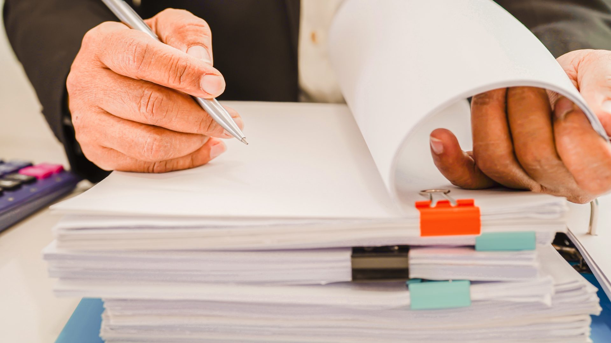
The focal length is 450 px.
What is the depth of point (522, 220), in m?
0.17
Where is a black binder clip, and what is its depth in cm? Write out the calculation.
Position in the image: (381, 263)
Edge pixels: (352, 264), (409, 262)
Apparent span = √((409 - 352)² + (264 - 262)²) = 57 px
True span ≈ 2.2 cm
Depth = focal length · true span / apparent span = 450 · 2.2 / 57 = 17.4 cm
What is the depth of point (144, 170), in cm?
23.5
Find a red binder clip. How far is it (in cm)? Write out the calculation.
Position in the image: (448, 215)
Edge pixels: (416, 207), (481, 222)
Apparent span = √((481 - 416)² + (222 - 207)²) = 67 px
True span ≈ 2.5 cm
Depth = focal length · true span / apparent span = 450 · 2.5 / 67 = 16.8 cm
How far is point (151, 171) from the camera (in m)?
0.23
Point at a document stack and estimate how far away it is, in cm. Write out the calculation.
Position in the image: (313, 252)
Edge pixels: (57, 235), (591, 286)
Apparent span = √((591 - 57)² + (286 - 235)²) = 536 px
True span ≈ 21.5 cm
Depth = focal length · true span / apparent span = 450 · 21.5 / 536 = 18.1 cm
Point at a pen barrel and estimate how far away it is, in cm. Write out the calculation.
Position in the image: (220, 116)
Edge pixels: (193, 96), (243, 137)
Apparent span = √((243 - 193)² + (137 - 96)²) = 65 px
True span ≈ 3.2 cm
Depth = focal length · true span / apparent span = 450 · 3.2 / 65 = 22.2 cm
